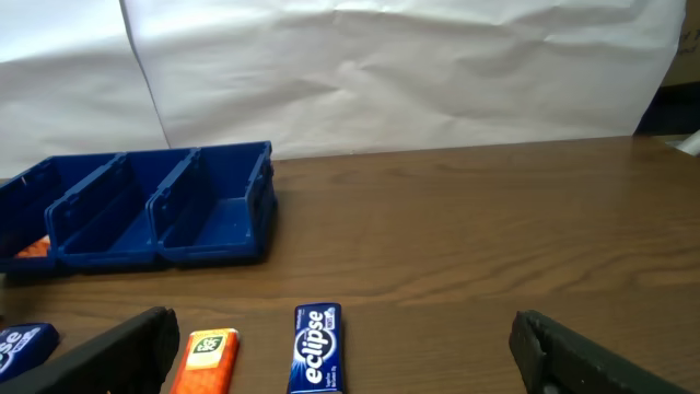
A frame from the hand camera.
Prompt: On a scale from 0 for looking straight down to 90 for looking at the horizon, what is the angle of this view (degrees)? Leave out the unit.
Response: 60

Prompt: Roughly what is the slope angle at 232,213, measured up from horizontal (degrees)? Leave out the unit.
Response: 1

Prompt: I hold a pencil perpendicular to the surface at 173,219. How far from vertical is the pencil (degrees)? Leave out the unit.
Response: 85

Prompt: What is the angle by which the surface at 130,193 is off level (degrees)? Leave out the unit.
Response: 88

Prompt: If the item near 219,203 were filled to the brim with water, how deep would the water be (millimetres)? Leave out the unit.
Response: 77

